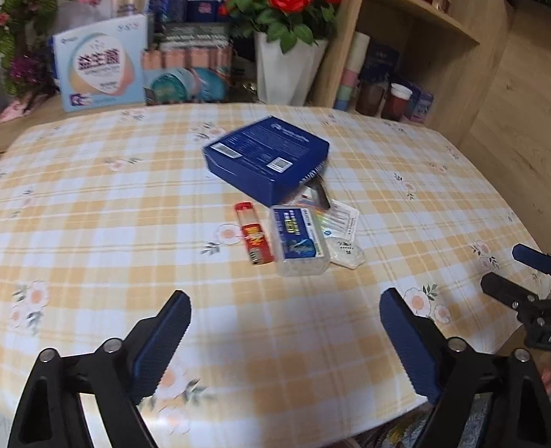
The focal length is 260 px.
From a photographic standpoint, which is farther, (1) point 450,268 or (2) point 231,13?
(2) point 231,13

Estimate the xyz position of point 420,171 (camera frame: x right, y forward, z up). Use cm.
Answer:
(29.2, 46.5, 10.6)

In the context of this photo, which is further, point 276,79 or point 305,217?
point 276,79

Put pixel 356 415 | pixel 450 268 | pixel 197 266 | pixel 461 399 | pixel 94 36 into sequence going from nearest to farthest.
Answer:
pixel 461 399
pixel 356 415
pixel 197 266
pixel 450 268
pixel 94 36

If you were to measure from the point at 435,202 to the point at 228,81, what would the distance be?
0.495 meters

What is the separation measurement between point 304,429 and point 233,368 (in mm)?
80

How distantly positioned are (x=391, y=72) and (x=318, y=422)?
3.357 ft

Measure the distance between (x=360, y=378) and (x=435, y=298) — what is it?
14.5 cm

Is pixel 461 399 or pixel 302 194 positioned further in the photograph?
pixel 302 194

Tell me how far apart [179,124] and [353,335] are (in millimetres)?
442

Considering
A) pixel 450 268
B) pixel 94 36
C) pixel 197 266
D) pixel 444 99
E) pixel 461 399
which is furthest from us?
pixel 444 99

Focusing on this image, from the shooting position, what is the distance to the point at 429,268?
296 mm

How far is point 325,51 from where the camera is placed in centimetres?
53.6

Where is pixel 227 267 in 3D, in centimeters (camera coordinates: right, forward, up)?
(-4.8, 26.0, -4.4)

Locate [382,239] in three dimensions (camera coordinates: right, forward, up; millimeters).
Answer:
(138, 319, -20)

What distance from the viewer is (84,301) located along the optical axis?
0.656ft

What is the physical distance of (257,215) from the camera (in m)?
0.310

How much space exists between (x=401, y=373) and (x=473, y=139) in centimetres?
83.3

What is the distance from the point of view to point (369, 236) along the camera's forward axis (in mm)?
319

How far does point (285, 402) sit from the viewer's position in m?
0.179

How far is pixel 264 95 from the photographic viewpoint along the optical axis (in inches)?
23.35

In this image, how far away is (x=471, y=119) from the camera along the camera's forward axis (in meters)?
0.639

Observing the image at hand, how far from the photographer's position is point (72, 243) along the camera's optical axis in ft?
0.782
